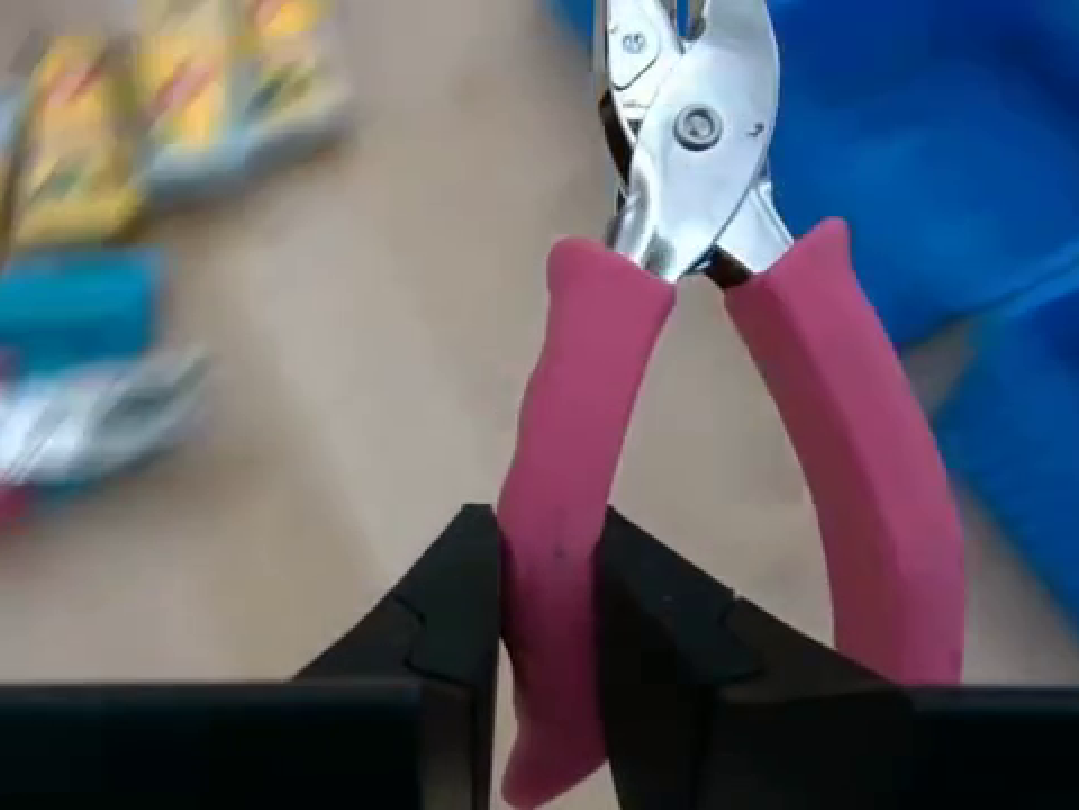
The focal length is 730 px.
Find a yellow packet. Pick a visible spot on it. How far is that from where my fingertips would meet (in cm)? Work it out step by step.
Where the fingertips would meet: at (535, 535), depth ≈ 10.9 cm
Yellow packet: at (79, 205), depth ≈ 24.6 cm
Ahead = object depth - fingertip depth = 24.6 - 10.9 = 13.7 cm
Right of the fingertips ≈ -14.1 cm
Down from the fingertips ≈ -8.8 cm
Straight-line distance = sqrt(ahead^2 + right^2 + down^2) = sqrt(13.7^2 + (-14.1)^2 + (-8.8)^2) = 21.5 cm
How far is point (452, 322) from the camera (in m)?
0.244
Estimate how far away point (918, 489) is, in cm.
9.5
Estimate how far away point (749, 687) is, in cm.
5.7
